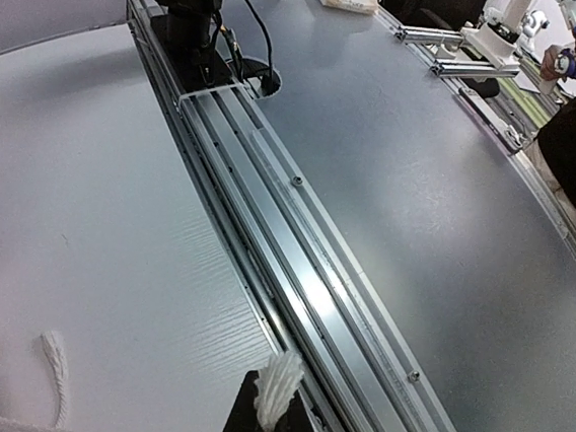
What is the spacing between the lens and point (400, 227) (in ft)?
1.307

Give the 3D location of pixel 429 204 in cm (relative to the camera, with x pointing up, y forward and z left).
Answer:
(1.5, 43.2, -18.8)

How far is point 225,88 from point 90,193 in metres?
0.223

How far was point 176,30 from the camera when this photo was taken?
1.346 ft

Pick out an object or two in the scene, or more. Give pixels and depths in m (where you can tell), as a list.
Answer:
- metal base rail [290, 264]: 0.336 m
- white tie cord [280, 385]

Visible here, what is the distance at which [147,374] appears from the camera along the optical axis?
0.259 metres

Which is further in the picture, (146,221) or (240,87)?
(240,87)

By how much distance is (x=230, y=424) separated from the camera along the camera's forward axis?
0.065m

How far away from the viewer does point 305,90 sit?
0.481 m

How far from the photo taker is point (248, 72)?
466mm

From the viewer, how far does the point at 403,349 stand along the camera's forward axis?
31.8 centimetres

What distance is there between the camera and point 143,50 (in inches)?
17.89

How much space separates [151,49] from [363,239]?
16.07 inches

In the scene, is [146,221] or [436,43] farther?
[436,43]

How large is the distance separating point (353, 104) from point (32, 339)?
0.500 m

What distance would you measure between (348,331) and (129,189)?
267 millimetres

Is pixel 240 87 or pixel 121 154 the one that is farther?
pixel 240 87

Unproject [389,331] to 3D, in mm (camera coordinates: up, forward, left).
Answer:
(-115, 324, -103)
